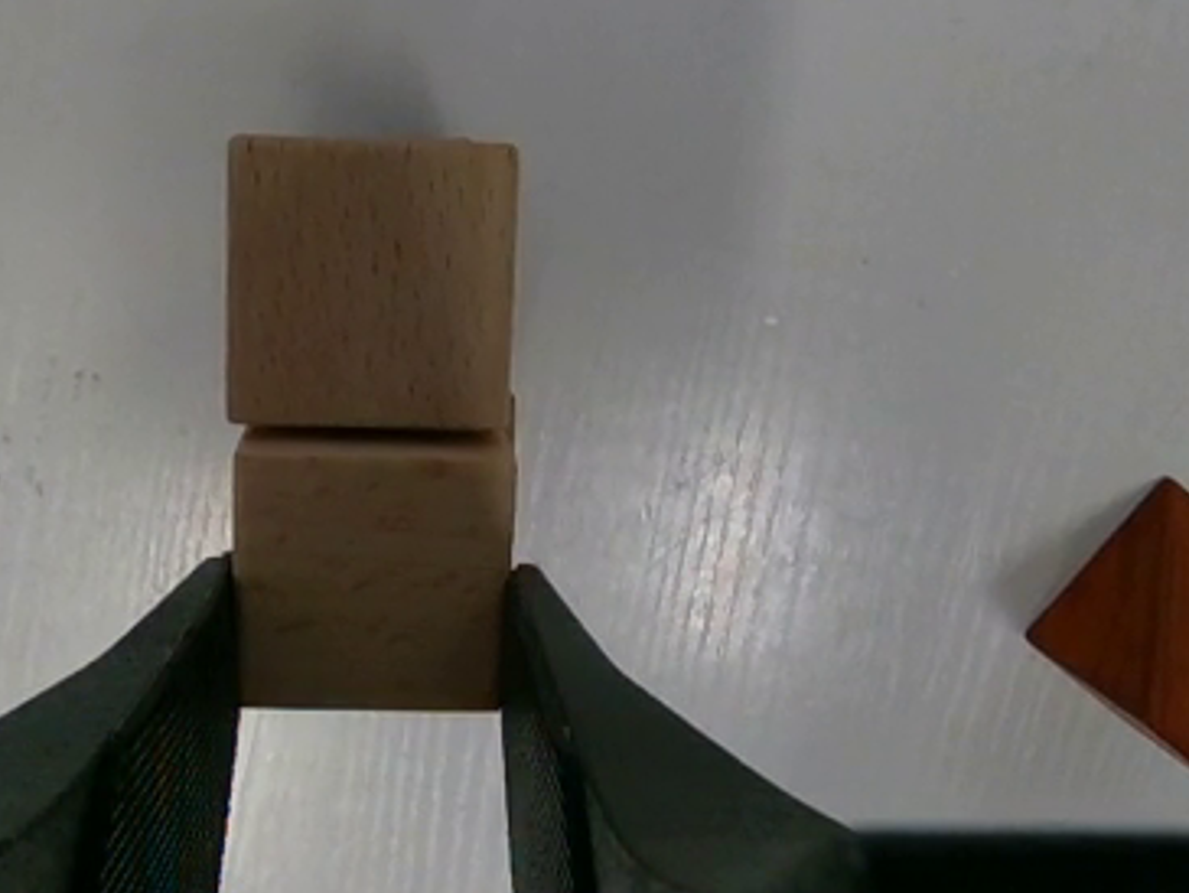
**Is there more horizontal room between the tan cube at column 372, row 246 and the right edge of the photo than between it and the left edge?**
Yes

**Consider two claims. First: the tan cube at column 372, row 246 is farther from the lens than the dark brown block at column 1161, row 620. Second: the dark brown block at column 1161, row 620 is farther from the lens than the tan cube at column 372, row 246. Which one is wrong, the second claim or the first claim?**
The first claim

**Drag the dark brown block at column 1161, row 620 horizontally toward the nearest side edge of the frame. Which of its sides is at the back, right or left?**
Left

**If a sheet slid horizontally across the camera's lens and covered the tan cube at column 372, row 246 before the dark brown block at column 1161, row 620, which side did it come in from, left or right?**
Left

